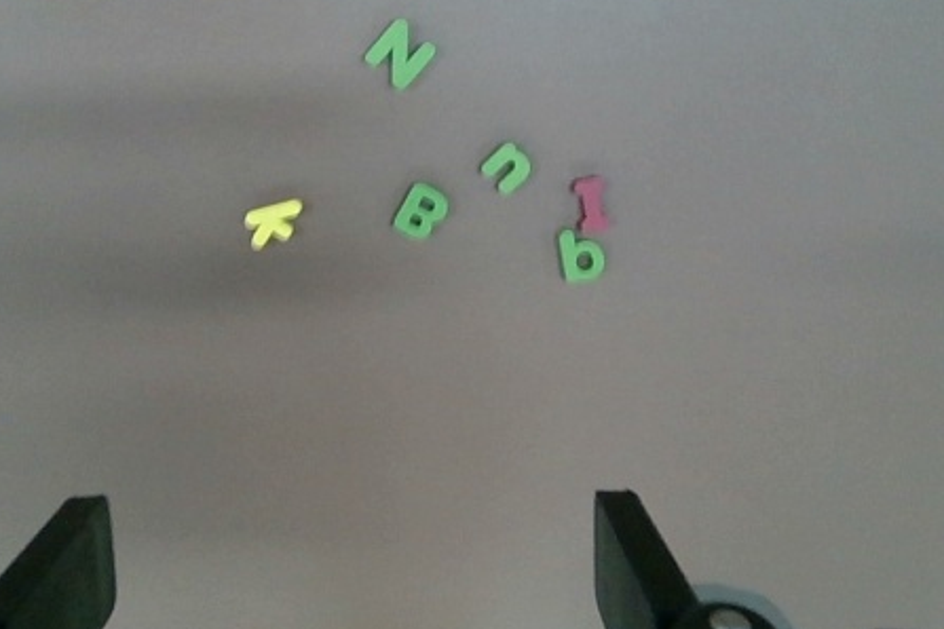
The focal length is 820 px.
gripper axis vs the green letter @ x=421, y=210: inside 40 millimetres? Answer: yes
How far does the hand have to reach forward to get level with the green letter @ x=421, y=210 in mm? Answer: about 330 millimetres
